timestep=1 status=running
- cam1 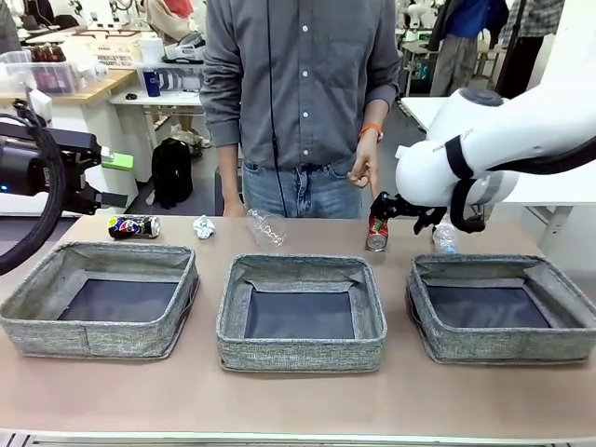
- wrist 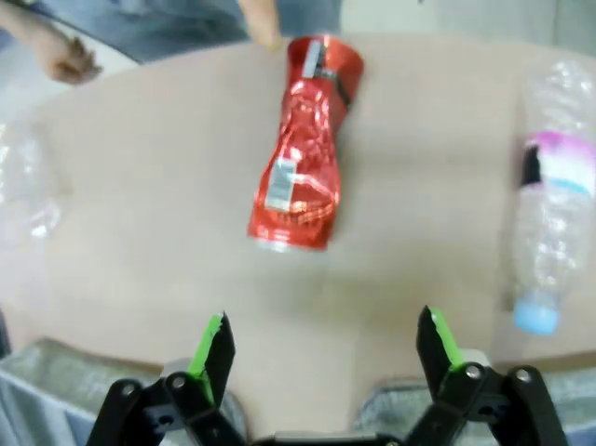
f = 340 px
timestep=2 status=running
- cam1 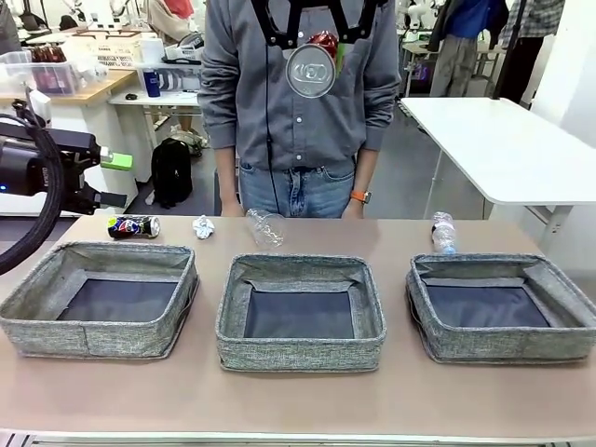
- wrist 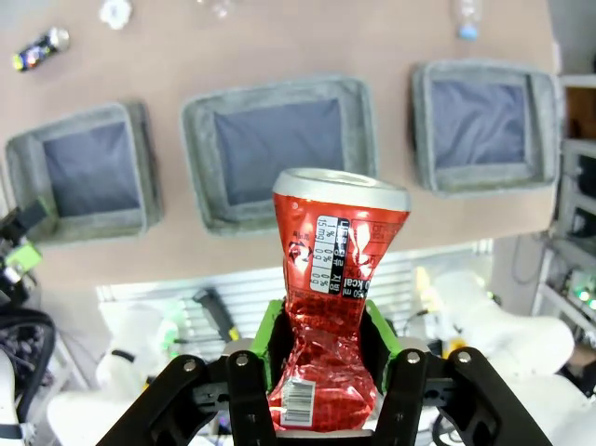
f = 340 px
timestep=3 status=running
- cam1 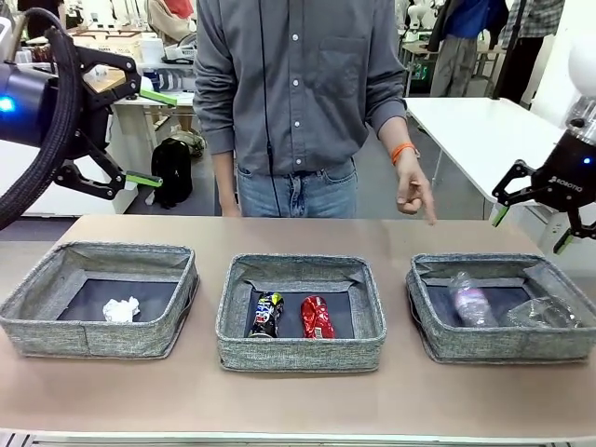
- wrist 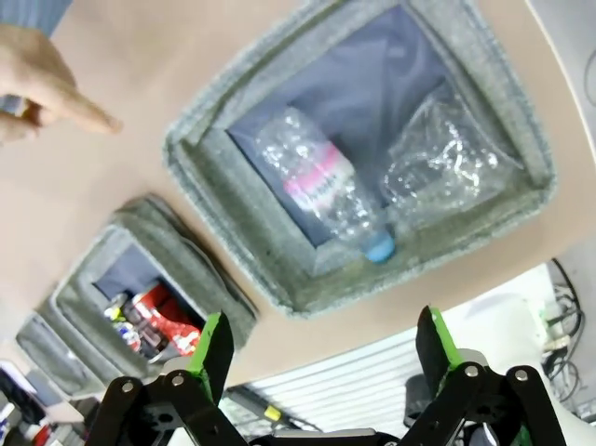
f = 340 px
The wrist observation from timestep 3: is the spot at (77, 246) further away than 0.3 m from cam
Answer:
yes
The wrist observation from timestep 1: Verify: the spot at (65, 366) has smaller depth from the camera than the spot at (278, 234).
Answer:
no
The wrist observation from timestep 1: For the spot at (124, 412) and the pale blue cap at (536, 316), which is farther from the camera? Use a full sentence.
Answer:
Looking at the spot at (124, 412) and the pale blue cap at (536, 316), the one further back is the pale blue cap at (536, 316).
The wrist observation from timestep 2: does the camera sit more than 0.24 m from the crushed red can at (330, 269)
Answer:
no
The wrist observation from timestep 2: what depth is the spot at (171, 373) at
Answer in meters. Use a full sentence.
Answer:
Relative to the camera, the spot at (171, 373) sits at a depth of 0.097 m.
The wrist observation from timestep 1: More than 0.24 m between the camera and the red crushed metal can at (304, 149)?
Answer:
no
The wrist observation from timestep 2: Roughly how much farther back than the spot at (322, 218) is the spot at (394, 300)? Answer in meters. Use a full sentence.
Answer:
Along the optical axis, the spot at (394, 300) lies beyond the spot at (322, 218) by 0.741 m.
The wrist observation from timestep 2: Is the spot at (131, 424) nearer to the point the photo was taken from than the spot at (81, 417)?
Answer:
yes
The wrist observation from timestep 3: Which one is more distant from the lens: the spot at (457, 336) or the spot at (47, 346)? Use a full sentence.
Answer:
Looking at the spot at (457, 336) and the spot at (47, 346), the one further back is the spot at (47, 346).
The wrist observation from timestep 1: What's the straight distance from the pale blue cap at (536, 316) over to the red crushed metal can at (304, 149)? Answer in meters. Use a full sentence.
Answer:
The red crushed metal can at (304, 149) lies at a distance from the pale blue cap at (536, 316) of about 0.172 m.
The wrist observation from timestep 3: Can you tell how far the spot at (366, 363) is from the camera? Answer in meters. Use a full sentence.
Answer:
The spot at (366, 363) sits 0.653 m from the camera.
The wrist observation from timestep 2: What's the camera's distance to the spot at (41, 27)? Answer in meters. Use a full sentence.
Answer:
Relative to the camera, the spot at (41, 27) sits at a depth of 0.442 m.
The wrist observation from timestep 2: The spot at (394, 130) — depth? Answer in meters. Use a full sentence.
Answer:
Seen from the camera, the spot at (394, 130) lies at a depth of 0.556 m.
